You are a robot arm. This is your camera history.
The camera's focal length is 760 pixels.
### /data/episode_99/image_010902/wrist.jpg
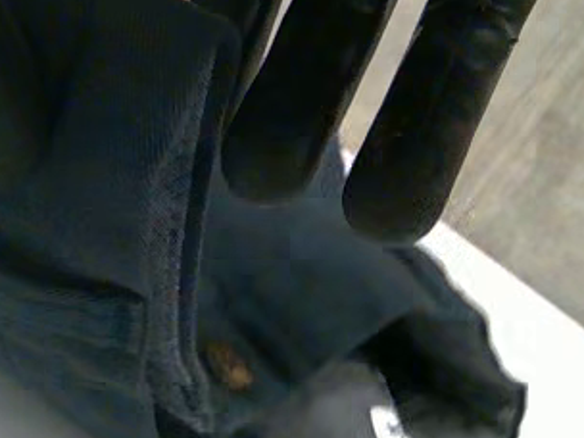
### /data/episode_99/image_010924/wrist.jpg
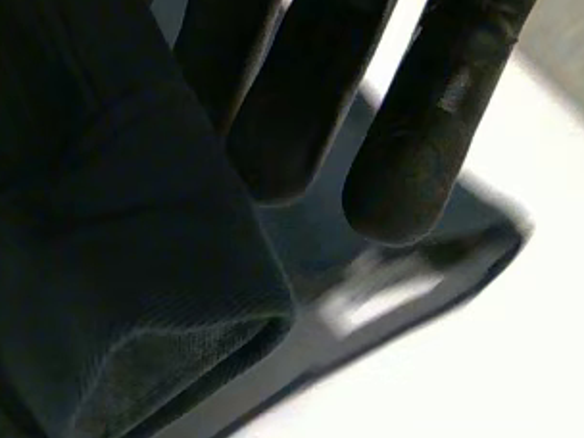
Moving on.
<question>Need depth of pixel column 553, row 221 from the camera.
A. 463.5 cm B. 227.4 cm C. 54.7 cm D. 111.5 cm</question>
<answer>C</answer>
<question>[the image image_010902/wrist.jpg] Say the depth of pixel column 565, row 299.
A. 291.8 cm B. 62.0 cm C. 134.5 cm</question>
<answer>B</answer>
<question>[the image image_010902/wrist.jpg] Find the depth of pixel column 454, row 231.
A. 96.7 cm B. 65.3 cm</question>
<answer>B</answer>
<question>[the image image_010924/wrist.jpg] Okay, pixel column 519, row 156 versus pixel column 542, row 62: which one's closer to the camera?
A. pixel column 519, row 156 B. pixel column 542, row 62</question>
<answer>A</answer>
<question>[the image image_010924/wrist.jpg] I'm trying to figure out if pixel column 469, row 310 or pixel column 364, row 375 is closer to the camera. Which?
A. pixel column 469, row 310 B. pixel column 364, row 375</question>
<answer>B</answer>
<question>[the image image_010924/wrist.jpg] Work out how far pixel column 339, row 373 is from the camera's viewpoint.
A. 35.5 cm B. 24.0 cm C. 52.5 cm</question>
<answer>A</answer>
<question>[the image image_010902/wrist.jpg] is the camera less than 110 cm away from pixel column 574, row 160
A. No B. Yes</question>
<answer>B</answer>
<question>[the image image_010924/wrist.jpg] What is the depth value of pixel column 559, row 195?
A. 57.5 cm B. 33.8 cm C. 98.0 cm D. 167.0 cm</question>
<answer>A</answer>
